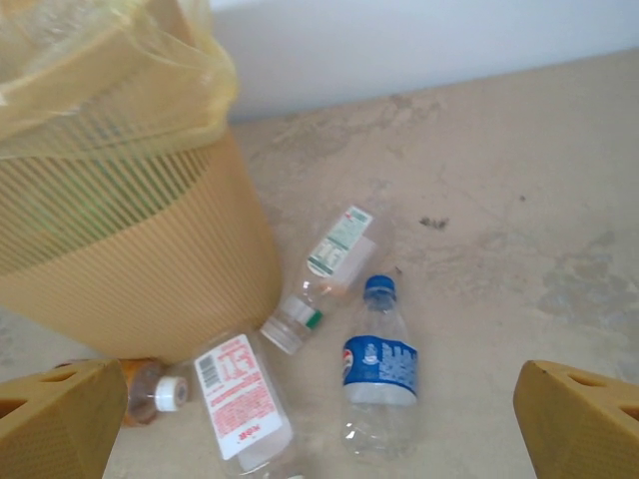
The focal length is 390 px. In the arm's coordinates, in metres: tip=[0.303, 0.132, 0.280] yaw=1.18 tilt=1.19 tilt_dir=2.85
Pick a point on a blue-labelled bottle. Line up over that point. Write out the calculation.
Blue-labelled bottle: at (379, 377)
Where the gripper would land: below the image
Error right in the image ≈ -0.008 m
Error up in the image ≈ 0.082 m
Image right, in the arm's axes = (cos(yaw), sin(yaw)) = (cos(1.18), sin(1.18)) = (0.381, 0.925)
Image up, in the arm's axes = (-sin(yaw), cos(yaw)) = (-0.925, 0.381)
Move = error right · image right + error up · image up = -0.008 · (0.381, 0.925) + 0.082 · (-0.925, 0.381) = (-0.079, 0.024) m
Goal = tip + move = (0.303, 0.132) + (-0.079, 0.024) = (0.224, 0.156) m
Distance to move = √((-0.079)² + 0.024²) = 0.083 m
Lined up before the move (within 0.02 m)? 0.083 ≥ 0.02, so no
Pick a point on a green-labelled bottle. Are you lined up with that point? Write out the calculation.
Green-labelled bottle: at (334, 261)
Where the gripper would land: below the image
Error right in the image ≈ -0.037 m
Error up in the image ≈ 0.188 m
Image right, in the arm's axes = (cos(yaw), sin(yaw)) = (cos(1.18), sin(1.18)) = (0.381, 0.925)
Image up, in the arm's axes = (-sin(yaw), cos(yaw)) = (-0.925, 0.381)
Move = error right · image right + error up · image up = -0.037 · (0.381, 0.925) + 0.188 · (-0.925, 0.381) = (-0.188, 0.037) m
Goal = tip + move = (0.303, 0.132) + (-0.188, 0.037) = (0.115, 0.169) m
Distance to move = √((-0.188)² + 0.037²) = 0.192 m
Lined up (within 0.02 m)? 0.192 ≥ 0.02, so no
